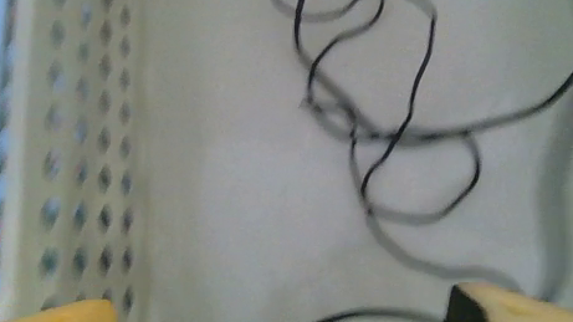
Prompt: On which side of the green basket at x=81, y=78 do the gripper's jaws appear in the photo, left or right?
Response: Right.

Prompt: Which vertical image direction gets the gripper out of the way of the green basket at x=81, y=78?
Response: Down.

